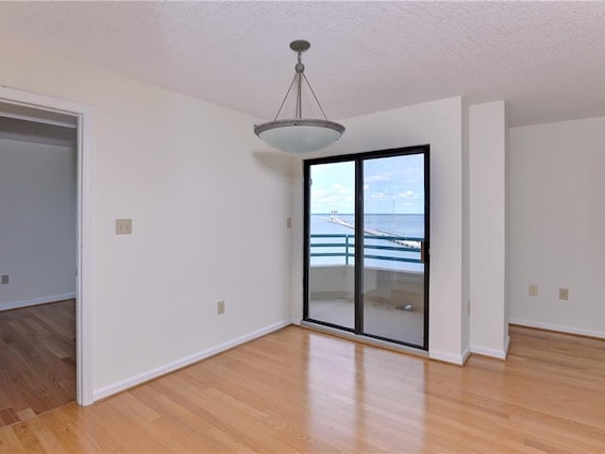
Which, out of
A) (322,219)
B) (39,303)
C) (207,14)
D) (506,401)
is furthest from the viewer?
(39,303)

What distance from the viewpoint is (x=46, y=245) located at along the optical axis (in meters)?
5.18

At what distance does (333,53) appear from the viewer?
2.25 metres

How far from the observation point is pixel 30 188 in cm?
496

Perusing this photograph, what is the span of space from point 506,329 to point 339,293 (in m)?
1.66

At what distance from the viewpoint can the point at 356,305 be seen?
3747 millimetres

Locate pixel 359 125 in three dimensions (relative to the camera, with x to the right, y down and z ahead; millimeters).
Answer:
(600, -1065, 3686)

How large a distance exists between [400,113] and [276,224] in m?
1.76

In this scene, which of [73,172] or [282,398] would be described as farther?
[73,172]

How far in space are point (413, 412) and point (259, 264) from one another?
2.06 m

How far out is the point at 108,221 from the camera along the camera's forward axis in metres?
2.47

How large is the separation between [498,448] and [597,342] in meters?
2.66

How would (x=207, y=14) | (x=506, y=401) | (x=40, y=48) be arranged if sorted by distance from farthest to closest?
(x=506, y=401) > (x=40, y=48) > (x=207, y=14)

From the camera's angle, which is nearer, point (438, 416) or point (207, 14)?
point (207, 14)

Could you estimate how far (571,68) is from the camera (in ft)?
8.43

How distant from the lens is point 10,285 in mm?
4804

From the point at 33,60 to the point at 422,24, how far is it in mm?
2369

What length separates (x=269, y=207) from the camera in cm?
390

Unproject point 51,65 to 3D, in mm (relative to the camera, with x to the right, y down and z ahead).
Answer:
(-1641, -1055, 2191)

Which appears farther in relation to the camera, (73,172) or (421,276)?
(73,172)

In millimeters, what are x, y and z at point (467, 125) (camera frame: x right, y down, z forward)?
(1547, -951, 3338)

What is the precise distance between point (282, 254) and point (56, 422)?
2538mm

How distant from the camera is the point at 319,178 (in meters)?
4.02
